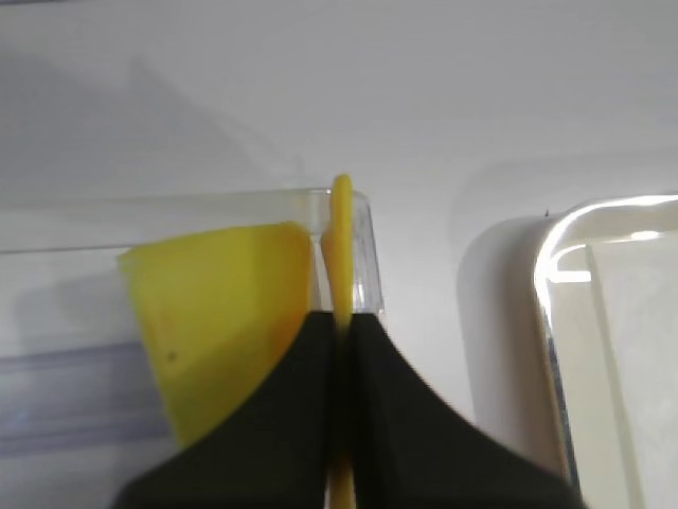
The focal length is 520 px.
Q: Compute the depth of the cheese at 217,319 in camera coordinates. Measure in mm. Tell me briefly.
A: It's roughly 117 millimeters from the lens.
Q: How far back from the lens is the spot at 432,490 in mm? Tell me briefly.
A: I'd estimate 54 millimeters.
Q: For this image, is the camera closer to the spot at 78,480 or not, when compared with the spot at 520,54?
A: Yes
Q: how far away is the spot at 20,208 from the camera in this shot
Measure in mm. Tell me briefly.
A: I'd say 200 millimeters.
Q: Compute the depth of the spot at 474,17 in camera coordinates. Measure in mm. Tell me briefly.
A: Maybe 222 millimeters.
Q: Is distance camera to the spot at 468,362 smaller than 250 millimeters?
A: Yes
Q: Find out if the spot at 408,102 is farther than 170 millimeters from the camera
A: Yes
